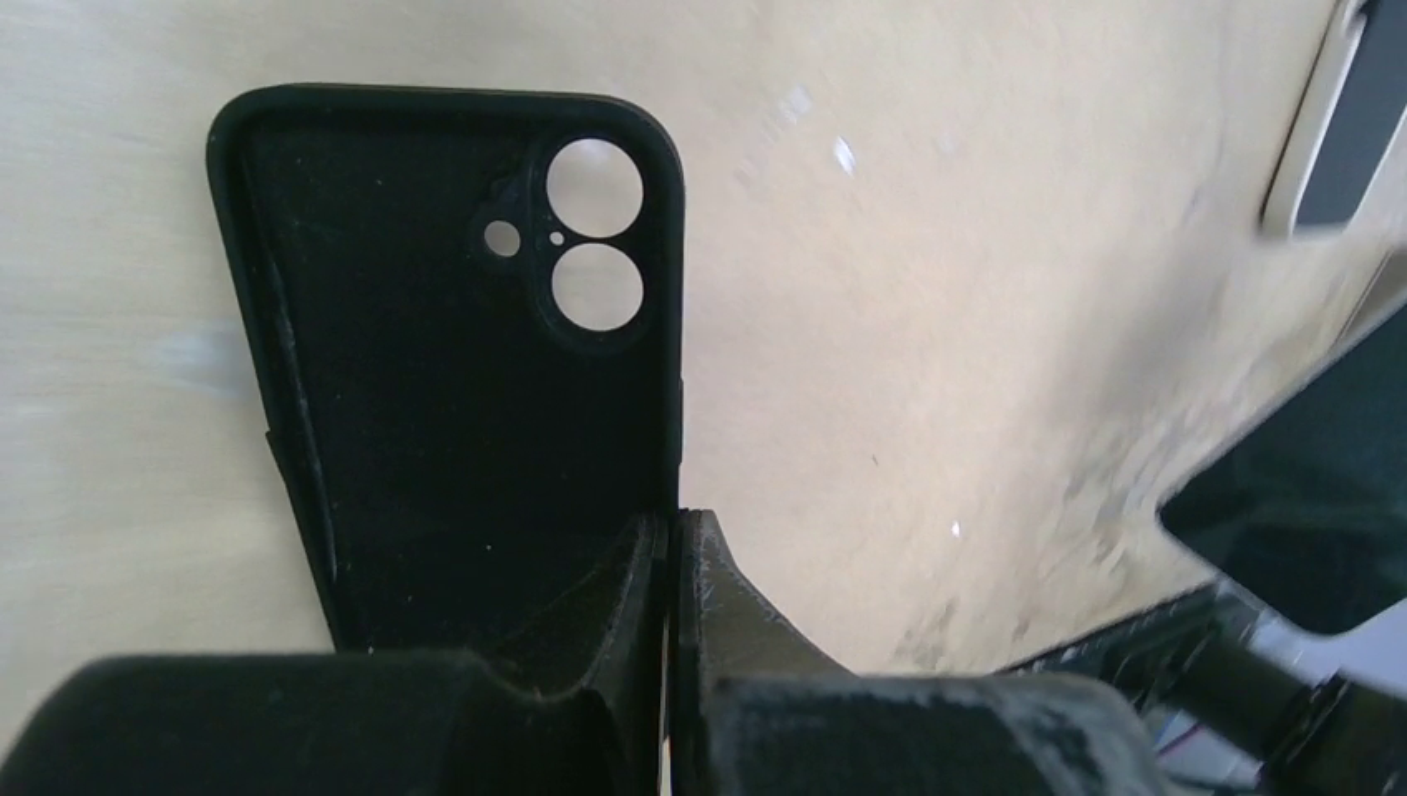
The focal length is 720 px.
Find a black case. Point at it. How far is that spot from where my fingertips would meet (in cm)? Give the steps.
Where the fingertips would meet: at (676, 525), depth ≈ 14.8 cm
Black case: at (477, 422), depth ≈ 13.2 cm
Forward = object depth - fingertip depth = 13.2 - 14.8 = -1.6 cm
Right of the fingertips ≈ -3.6 cm
Down from the fingertips ≈ -2.2 cm
Total distance = √(forward² + right² + down²) = √((-1.6)² + (-3.6)² + (-2.2)²) = 4.5 cm
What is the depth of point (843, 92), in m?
0.179
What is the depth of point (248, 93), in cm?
10.9
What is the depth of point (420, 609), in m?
0.149
